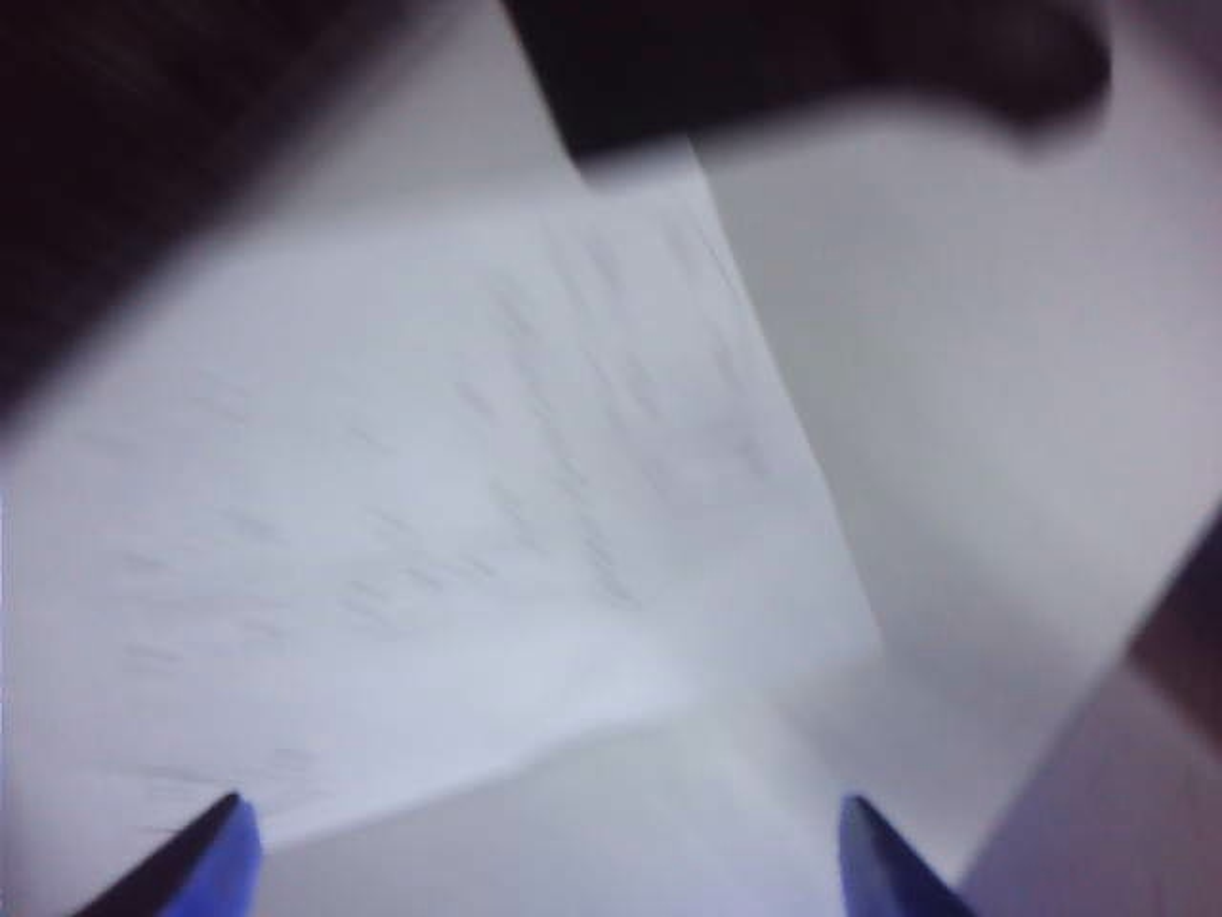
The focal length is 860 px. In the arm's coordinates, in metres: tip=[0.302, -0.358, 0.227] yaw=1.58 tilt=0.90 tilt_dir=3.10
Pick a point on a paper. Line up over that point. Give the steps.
Paper: pixel (405, 507)
Going straight down, the gripper lands at: (549, 816)
Gap right in the picture ≈ -0.057 m
Gap up in the picture ≈ 0.102 m
Picture right, in the arm's axes = (cos(yaw), sin(yaw)) = (cos(1.58), sin(1.58)) = (-0.009, 1.000)
Picture up, in the arm's axes = (-sin(yaw), cos(yaw)) = (-1.000, -0.009)
Move = gap right × picture right + gap up × picture up = -0.057 × (-0.009, 1.000) + 0.102 × (-1.000, -0.009) = (-0.101, -0.058) m
Goal = tip + move = (0.302, -0.358) + (-0.101, -0.058) = (0.201, -0.416) m
Length of the move = √((-0.101)² + (-0.058)²) = 0.116 m
Already lined up (within 0.02 m)? 0.116 ≥ 0.02, so no
